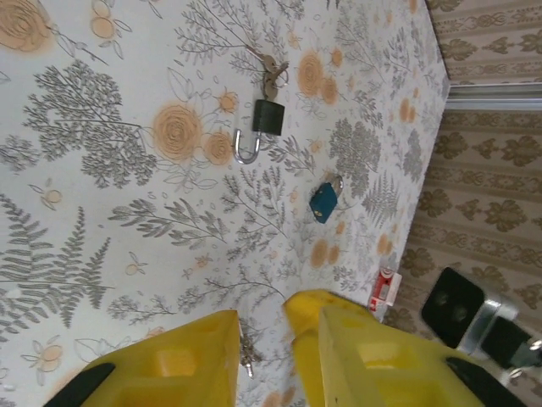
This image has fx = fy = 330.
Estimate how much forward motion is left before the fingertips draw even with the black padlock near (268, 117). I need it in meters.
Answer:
about 0.231 meters
